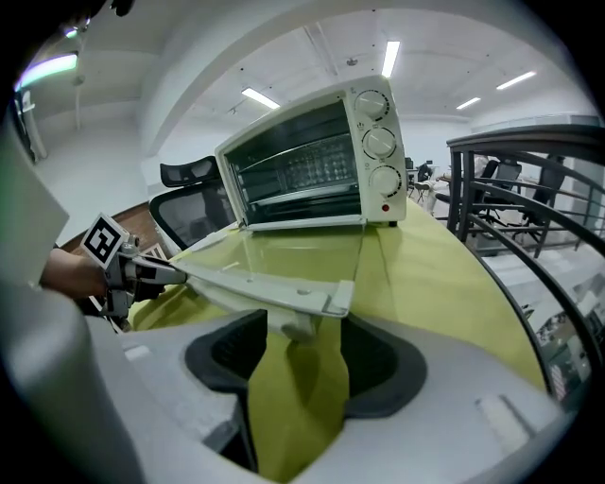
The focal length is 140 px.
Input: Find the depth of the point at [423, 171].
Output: It's roughly 2219mm from the lens.
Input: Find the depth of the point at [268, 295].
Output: It's roughly 97mm from the lens.
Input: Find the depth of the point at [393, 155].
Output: It's roughly 181mm from the lens.
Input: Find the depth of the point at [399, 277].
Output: It's roughly 146mm from the lens.
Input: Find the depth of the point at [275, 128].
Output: It's roughly 254mm from the lens.
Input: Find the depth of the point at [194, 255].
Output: It's roughly 377mm from the lens.
